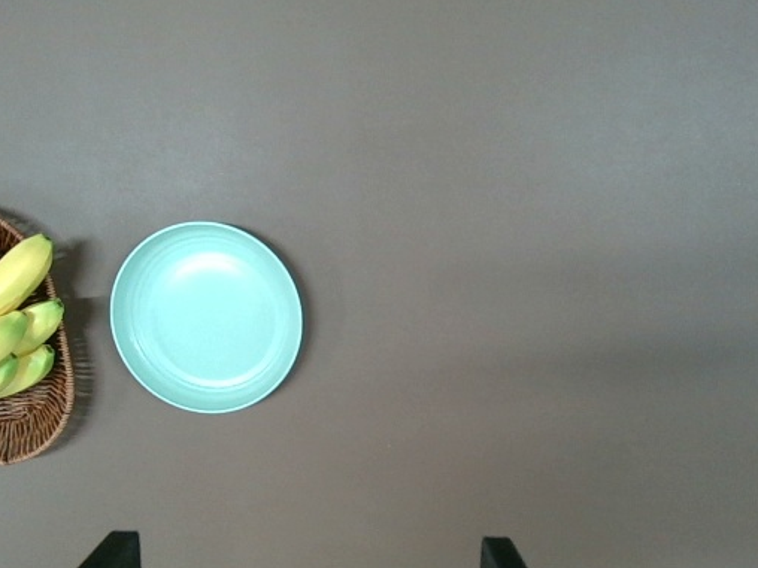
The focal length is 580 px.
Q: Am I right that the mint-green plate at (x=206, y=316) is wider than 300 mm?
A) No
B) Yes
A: A
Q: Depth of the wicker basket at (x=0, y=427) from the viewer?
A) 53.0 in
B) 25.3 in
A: B
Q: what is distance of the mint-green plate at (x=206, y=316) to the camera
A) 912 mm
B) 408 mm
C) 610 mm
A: C
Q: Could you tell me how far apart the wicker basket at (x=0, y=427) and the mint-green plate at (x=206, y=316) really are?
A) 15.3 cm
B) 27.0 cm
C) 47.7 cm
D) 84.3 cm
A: B
